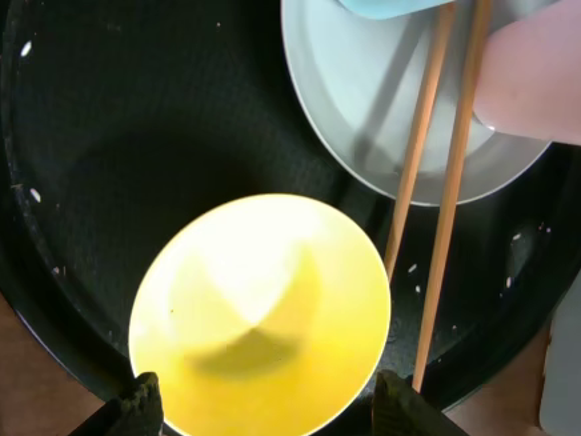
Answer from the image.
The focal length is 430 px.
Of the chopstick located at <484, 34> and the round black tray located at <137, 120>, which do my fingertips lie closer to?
That's the round black tray.
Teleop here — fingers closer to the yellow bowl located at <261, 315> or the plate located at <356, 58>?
The yellow bowl — that one's closer.
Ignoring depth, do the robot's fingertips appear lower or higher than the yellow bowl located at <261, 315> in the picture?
In the picture, the robot's fingertips appear lower than the yellow bowl located at <261, 315>.
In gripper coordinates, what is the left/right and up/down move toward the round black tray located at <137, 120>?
Move 62 mm left and 34 mm up.
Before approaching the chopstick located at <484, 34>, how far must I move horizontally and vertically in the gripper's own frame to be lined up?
The gripper should go 119 mm right and 71 mm up.
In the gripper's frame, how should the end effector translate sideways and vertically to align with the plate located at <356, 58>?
The alignment correction needed for the plate located at <356, 58> in the gripper frame is 45 mm right and 59 mm up.
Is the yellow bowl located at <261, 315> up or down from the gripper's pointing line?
Move the gripper down.
